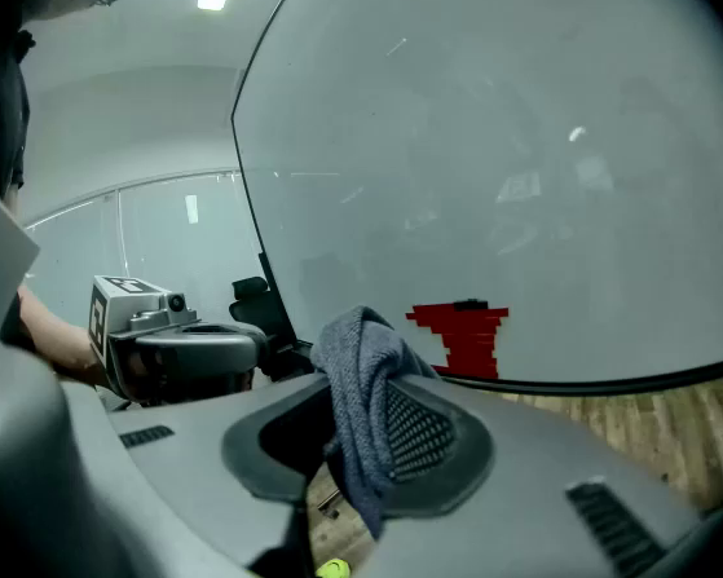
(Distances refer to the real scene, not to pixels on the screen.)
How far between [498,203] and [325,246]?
10.41 inches

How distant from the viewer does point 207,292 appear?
1.331 meters

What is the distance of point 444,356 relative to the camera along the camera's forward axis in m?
0.251

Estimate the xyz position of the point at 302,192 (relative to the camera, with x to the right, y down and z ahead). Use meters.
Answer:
(-0.109, -0.177, 0.325)

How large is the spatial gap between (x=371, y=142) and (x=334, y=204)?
0.360 ft

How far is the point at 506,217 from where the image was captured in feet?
0.502

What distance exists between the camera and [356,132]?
0.215 m

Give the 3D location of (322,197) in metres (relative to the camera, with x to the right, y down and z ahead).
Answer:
(-0.064, -0.150, 0.298)

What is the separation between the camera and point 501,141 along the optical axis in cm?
12.8

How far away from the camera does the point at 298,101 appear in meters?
0.252

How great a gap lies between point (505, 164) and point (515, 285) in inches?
4.59

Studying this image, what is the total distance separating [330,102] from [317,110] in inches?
1.20

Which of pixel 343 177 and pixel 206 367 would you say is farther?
pixel 343 177

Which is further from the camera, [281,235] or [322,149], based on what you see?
[281,235]

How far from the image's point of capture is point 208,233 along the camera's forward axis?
53.35 inches

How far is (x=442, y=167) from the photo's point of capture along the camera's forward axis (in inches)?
6.68

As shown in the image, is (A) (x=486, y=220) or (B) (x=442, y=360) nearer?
(A) (x=486, y=220)
